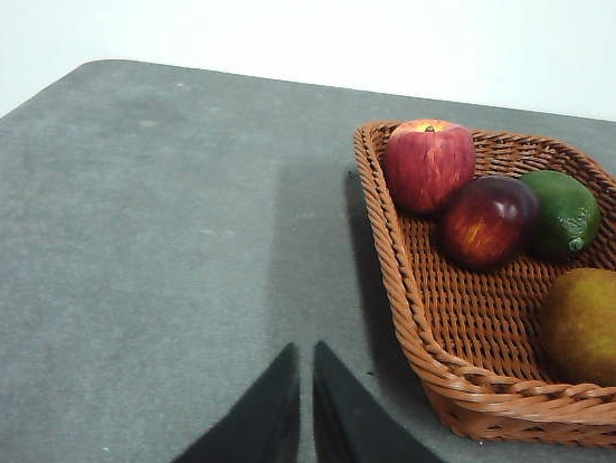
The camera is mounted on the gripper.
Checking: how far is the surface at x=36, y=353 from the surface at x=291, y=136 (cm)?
Approximately 34.5 cm.
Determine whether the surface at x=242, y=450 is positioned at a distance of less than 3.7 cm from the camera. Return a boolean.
False
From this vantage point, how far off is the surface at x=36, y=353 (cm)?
Approximately 25.7 cm.
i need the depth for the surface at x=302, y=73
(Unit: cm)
Approximately 70.2 cm.
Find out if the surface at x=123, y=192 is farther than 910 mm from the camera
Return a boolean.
False
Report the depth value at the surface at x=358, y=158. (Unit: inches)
Approximately 14.6 in.
